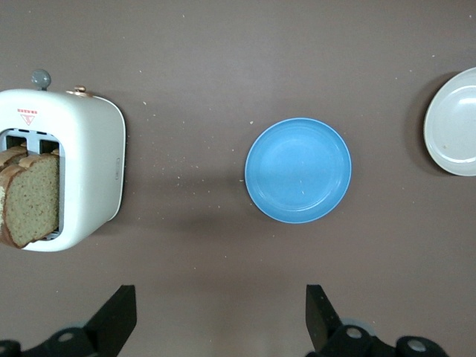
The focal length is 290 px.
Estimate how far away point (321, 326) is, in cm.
12.0
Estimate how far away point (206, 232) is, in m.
0.576
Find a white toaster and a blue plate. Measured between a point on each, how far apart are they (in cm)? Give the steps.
White toaster: at (90, 171), depth ~ 40.4 cm
Blue plate: at (297, 169), depth ~ 55.0 cm
Gap in the image plane ~ 32.1 cm
Depth gap = 55.0 - 40.4 = 14.6 cm
Distance = sqrt(gap in the image plane**2 + depth gap**2) = sqrt(32.1**2 + 14.6**2) = 35.3 cm
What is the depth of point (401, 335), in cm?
64.4
